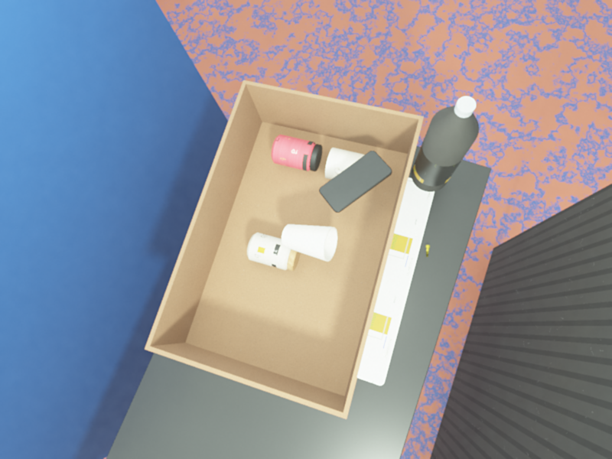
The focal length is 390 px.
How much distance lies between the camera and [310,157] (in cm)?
92.0

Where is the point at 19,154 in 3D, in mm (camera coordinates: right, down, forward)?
(-481, -125, 656)

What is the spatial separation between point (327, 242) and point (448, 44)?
136.8 cm

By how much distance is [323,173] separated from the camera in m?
0.974

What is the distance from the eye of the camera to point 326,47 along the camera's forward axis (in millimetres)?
1815

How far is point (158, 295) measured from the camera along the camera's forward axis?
4.163 ft

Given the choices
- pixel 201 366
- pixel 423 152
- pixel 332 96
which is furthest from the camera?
pixel 332 96

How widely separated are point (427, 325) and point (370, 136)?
0.454 metres

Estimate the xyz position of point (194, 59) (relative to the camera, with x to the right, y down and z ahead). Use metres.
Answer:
(-0.536, -0.820, 1.880)

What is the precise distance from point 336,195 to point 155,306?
77.5 cm

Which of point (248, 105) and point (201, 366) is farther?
point (248, 105)

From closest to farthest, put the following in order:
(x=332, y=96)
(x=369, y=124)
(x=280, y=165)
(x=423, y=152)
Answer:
(x=423, y=152), (x=369, y=124), (x=280, y=165), (x=332, y=96)

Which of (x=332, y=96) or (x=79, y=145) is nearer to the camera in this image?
(x=79, y=145)

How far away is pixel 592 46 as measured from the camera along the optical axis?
1.669 m

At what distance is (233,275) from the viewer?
93.8 centimetres

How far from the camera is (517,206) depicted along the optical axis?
5.063ft

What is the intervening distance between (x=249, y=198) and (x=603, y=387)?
31.04 inches

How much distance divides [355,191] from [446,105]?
3.531 ft

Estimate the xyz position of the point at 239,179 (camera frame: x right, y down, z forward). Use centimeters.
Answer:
(-16.6, -12.6, 97.9)

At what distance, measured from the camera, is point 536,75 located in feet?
5.465

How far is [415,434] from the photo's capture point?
139.1cm

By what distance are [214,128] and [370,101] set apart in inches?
31.06

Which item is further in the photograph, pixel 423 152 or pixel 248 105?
pixel 248 105
